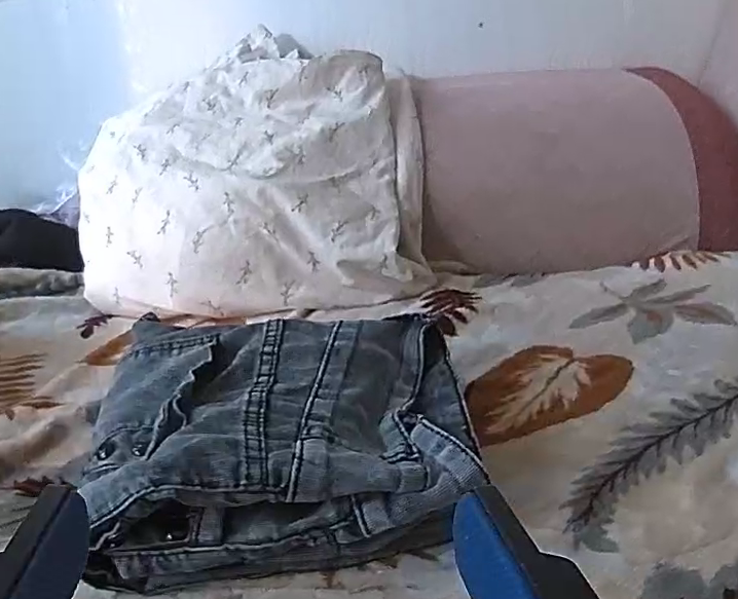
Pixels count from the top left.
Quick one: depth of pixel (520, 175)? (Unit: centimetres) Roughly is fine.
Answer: around 69 centimetres
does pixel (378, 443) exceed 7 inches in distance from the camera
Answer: yes
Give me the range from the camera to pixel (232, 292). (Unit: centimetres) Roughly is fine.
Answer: around 63 centimetres
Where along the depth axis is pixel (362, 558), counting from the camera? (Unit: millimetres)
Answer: around 308 millimetres
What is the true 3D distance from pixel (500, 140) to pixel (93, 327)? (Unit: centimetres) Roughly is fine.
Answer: around 51 centimetres
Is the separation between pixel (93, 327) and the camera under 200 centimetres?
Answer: yes
